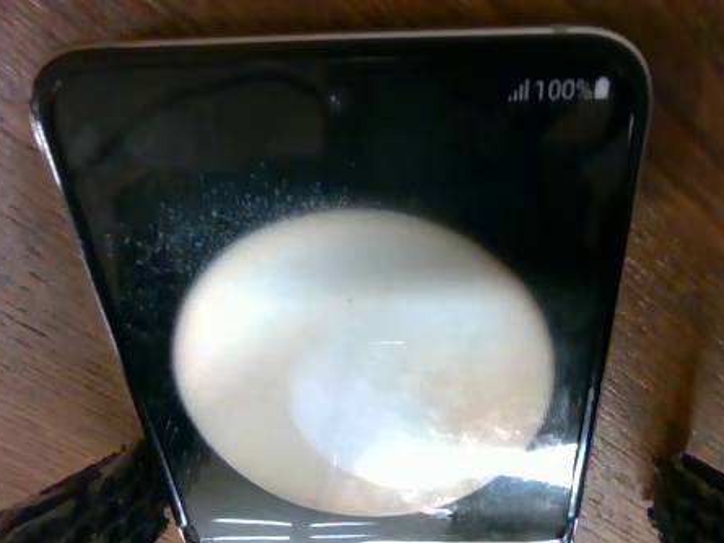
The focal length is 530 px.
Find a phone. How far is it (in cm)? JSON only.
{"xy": [348, 194], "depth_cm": 6.7}
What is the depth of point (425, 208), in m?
0.07
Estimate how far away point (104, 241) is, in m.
0.07
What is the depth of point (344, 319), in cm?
7.5
